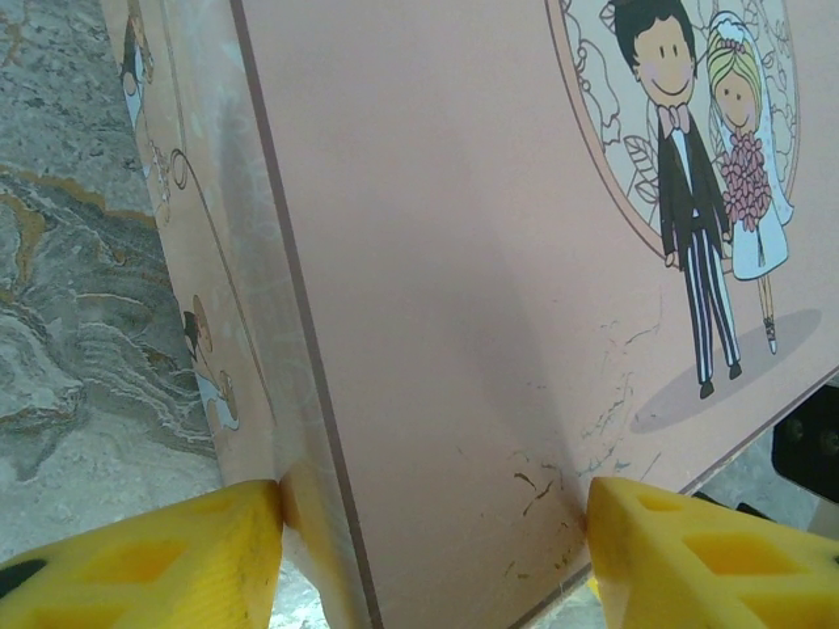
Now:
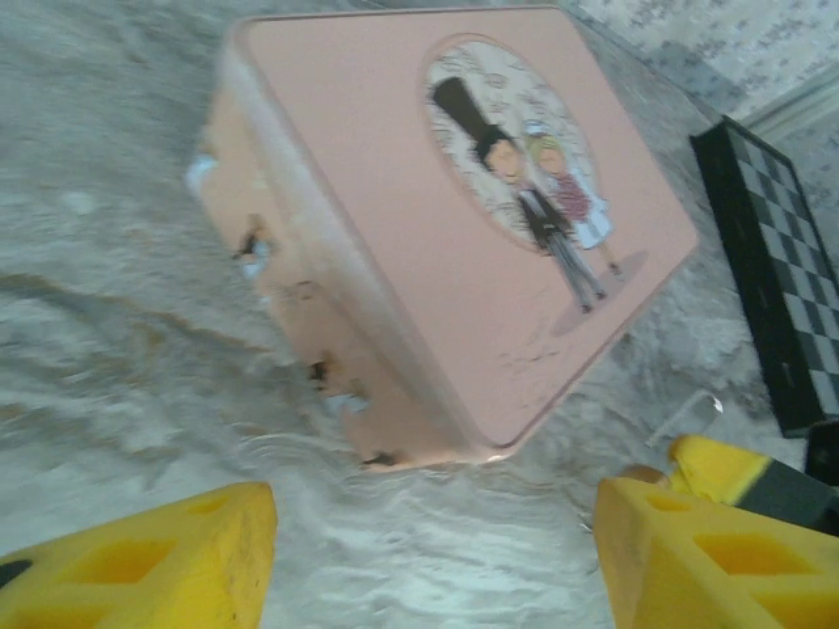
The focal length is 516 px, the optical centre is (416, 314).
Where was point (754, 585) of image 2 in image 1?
on the gripper
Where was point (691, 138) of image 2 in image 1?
out of view
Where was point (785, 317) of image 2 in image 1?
out of view
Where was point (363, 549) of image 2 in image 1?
hidden
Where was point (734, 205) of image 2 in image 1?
out of view
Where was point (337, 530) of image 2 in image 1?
hidden
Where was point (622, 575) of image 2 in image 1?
on the gripper
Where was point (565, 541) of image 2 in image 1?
hidden
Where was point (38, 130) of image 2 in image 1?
out of view
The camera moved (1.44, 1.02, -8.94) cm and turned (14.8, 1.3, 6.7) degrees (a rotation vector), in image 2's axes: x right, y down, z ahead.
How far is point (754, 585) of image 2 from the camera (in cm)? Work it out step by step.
Match in image 1: it moves with the camera, so can't triangulate
Depth by eye ≈ 5.7 cm
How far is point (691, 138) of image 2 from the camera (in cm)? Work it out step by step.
Match in image 1: out of view, so can't triangulate
Depth by eye ≈ 60.9 cm
